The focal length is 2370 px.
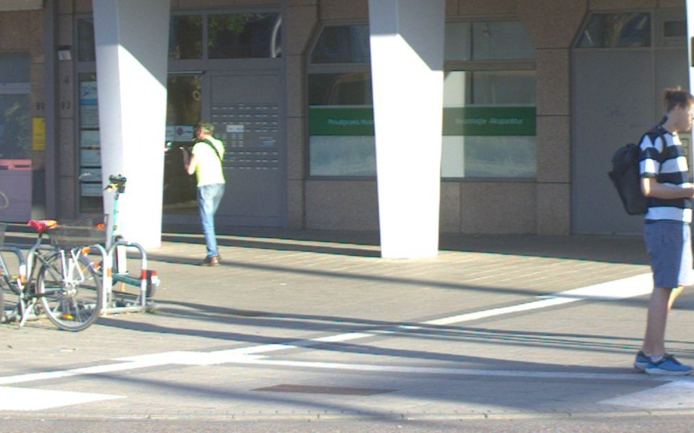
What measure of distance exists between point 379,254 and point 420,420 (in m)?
14.7

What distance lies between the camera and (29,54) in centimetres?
3800

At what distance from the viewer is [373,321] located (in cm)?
2157

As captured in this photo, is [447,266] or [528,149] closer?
[447,266]

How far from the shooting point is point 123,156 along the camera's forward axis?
30.7 metres

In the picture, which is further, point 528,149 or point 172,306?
point 528,149

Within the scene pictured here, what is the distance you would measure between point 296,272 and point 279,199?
26.6ft

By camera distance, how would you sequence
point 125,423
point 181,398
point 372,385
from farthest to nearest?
1. point 372,385
2. point 181,398
3. point 125,423

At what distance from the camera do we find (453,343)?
62.6 feet

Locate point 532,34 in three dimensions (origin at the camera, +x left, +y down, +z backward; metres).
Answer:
(-2.63, -2.56, -33.48)

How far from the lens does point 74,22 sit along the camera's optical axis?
36710mm

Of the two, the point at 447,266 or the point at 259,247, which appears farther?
the point at 259,247

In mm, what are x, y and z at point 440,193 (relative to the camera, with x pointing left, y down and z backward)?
(-1133, -282, -28652)

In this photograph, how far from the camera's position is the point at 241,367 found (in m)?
17.2

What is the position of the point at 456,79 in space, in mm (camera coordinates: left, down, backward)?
(-1333, -1661, -28856)

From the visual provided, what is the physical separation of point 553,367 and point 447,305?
5832 millimetres

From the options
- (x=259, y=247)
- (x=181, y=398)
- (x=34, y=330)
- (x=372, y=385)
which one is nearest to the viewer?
(x=181, y=398)

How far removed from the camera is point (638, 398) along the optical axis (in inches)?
593

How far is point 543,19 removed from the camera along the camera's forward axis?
105 feet

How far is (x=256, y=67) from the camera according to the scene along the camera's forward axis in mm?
35044

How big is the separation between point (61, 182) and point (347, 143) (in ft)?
17.3

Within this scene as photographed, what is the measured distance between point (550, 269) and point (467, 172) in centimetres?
680

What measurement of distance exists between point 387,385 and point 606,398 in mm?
1703
